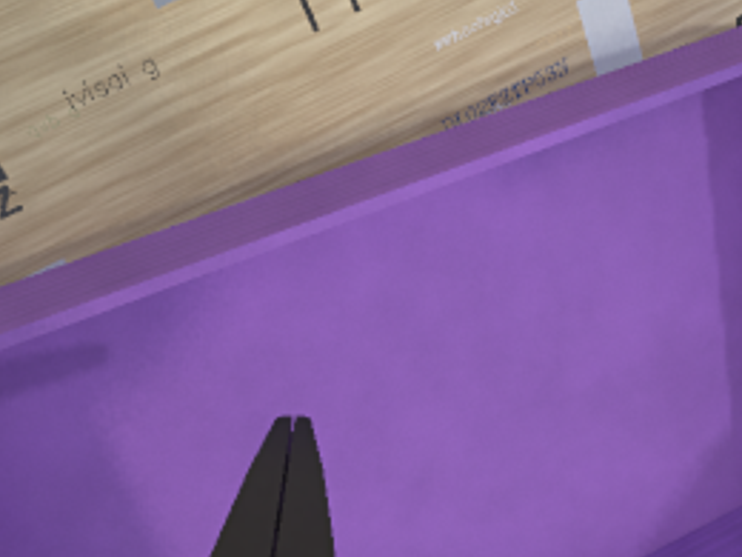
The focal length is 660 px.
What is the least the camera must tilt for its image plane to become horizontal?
27 degrees
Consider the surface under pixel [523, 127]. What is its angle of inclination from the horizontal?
89 degrees
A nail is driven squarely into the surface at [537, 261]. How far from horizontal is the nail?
90 degrees
